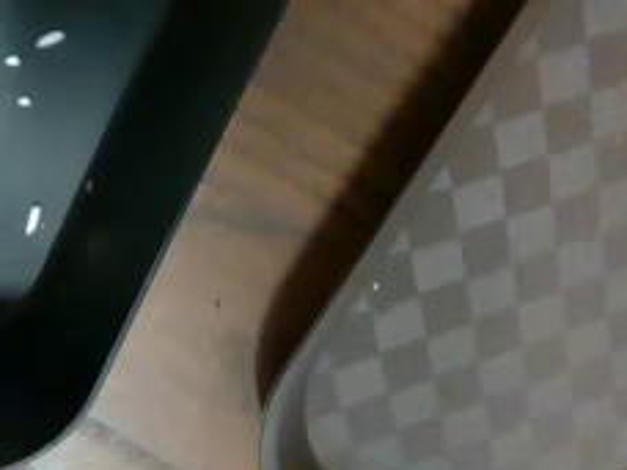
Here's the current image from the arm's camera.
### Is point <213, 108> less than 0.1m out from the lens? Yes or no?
No.

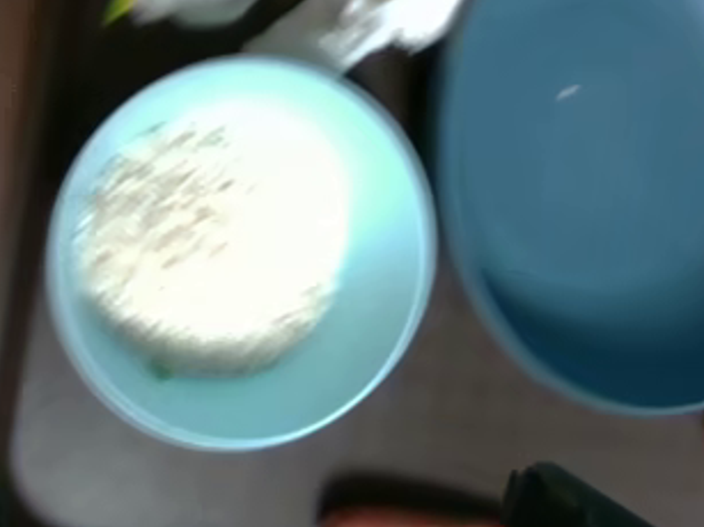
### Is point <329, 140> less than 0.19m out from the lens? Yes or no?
No.

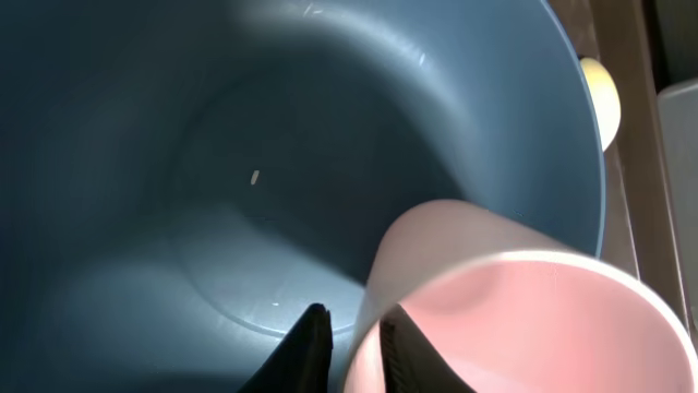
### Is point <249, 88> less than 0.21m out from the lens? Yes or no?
Yes.

